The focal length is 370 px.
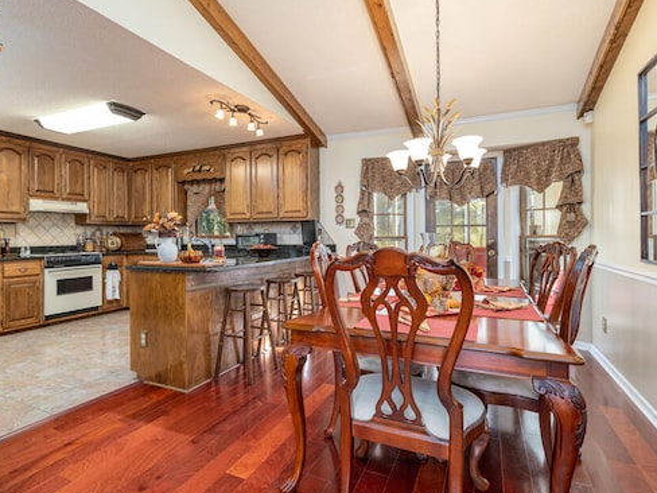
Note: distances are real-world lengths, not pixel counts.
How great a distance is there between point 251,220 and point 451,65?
2872 millimetres

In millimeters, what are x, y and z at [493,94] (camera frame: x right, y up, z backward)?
(1623, 1500, -3749)

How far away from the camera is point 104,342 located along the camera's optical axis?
3.80 meters

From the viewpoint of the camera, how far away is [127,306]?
546 centimetres

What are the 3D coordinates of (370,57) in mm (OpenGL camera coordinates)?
(369, 1679, -3308)

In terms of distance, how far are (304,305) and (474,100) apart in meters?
2.77

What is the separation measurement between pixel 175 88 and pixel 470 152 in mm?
2411

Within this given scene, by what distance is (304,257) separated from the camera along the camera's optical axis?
13.9 feet

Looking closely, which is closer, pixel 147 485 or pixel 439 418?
pixel 439 418

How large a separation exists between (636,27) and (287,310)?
12.0 feet

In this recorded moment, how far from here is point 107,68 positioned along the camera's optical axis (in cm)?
268

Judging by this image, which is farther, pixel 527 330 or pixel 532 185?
pixel 532 185

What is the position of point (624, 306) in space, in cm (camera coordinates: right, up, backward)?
(222, -45, -293)

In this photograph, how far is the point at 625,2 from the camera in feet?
8.43

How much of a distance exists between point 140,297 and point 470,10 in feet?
10.8

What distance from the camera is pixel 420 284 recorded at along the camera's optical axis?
6.05ft

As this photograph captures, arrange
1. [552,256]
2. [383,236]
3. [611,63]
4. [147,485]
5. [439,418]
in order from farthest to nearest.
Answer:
[383,236], [611,63], [552,256], [147,485], [439,418]

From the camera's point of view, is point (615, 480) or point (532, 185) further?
point (532, 185)

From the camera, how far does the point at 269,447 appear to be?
1.98 metres

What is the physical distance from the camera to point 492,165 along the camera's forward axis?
167 inches

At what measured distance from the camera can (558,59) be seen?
3248 millimetres

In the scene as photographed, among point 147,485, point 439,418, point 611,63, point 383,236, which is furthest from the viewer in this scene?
point 383,236

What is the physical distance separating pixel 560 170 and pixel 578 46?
114 centimetres
